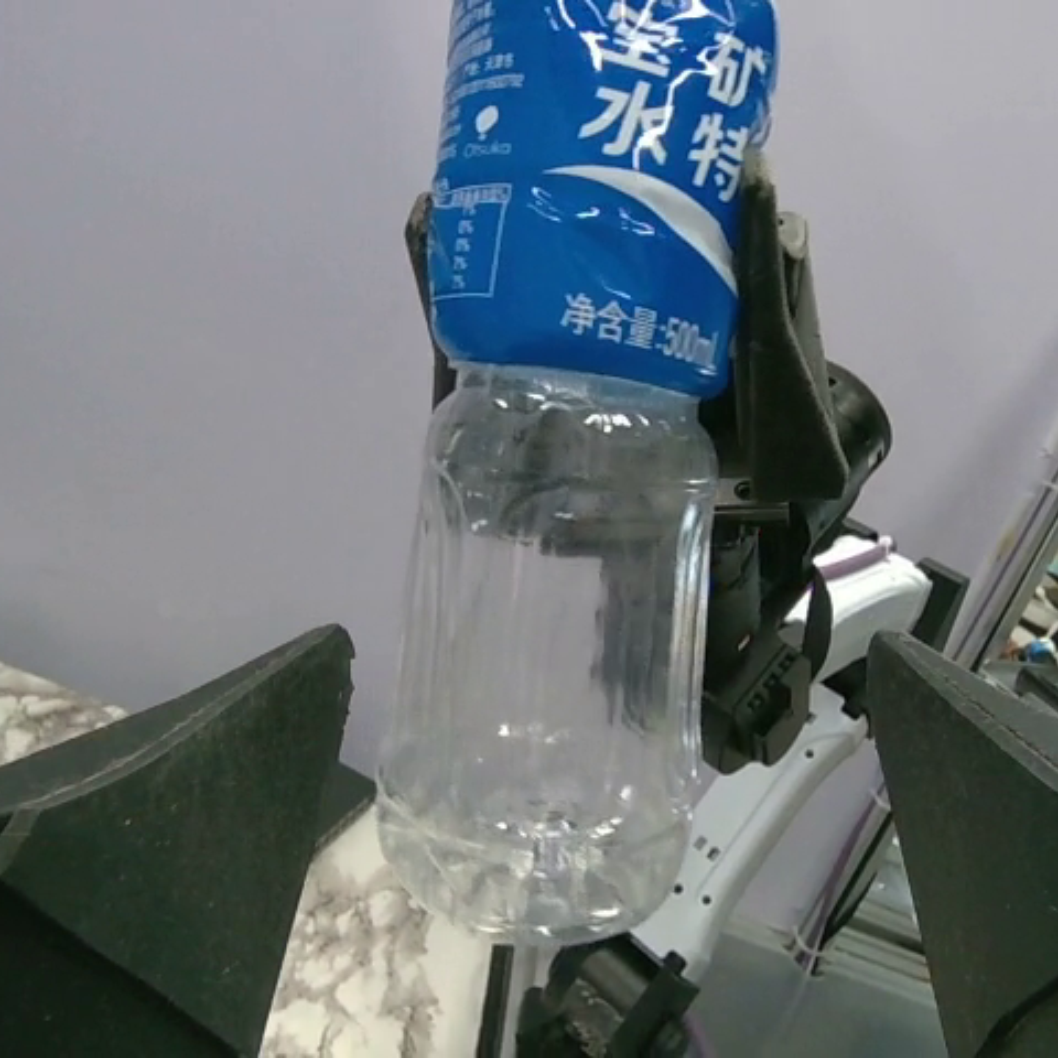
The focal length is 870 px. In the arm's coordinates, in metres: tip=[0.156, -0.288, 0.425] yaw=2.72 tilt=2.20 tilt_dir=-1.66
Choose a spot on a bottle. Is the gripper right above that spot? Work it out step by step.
Bottle: pixel (538, 759)
Spot straight below the gripper: (607, 649)
Gap right in the image: about -0.005 m
Gap up in the image: about -0.016 m
Image right, in the arm's axes = (cos(yaw), sin(yaw)) = (cos(2.72), sin(2.72)) = (-0.912, 0.409)
Image up, in the arm's axes = (-sin(yaw), cos(yaw)) = (-0.409, -0.912)
Move = gap right * image right + gap up * image up = -0.005 * (-0.912, 0.409) + (-0.016) * (-0.409, -0.912) = (0.011, 0.013) m
Target = tip + move = (0.156, -0.288) + (0.011, 0.013) = (0.167, -0.275) m
Length of the move = sqrt(0.011^2 + 0.013^2) = 0.017 m
Lined up (within 0.02 m)? 0.017 < 0.02, so yes
